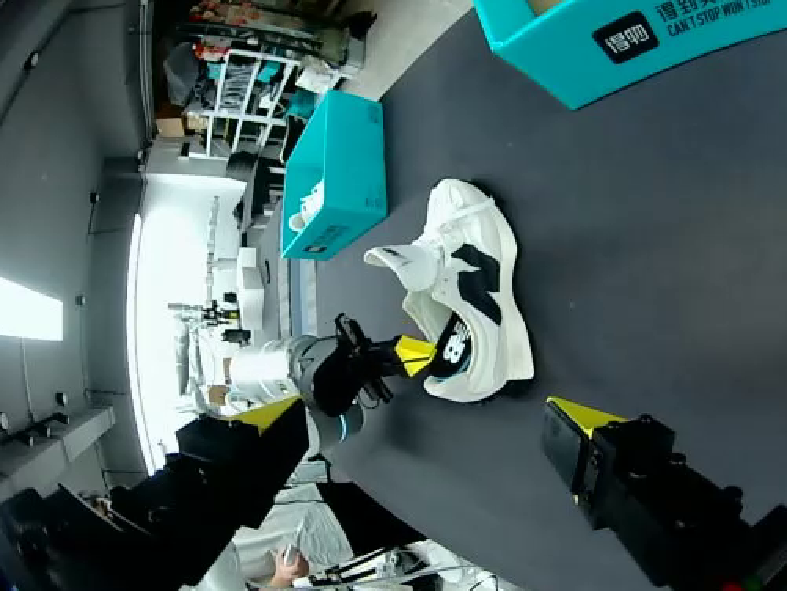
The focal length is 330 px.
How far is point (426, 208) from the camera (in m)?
0.548
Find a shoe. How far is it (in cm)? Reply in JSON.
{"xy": [456, 272], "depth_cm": 36.1}
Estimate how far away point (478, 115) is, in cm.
44.8
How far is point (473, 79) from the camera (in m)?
0.454
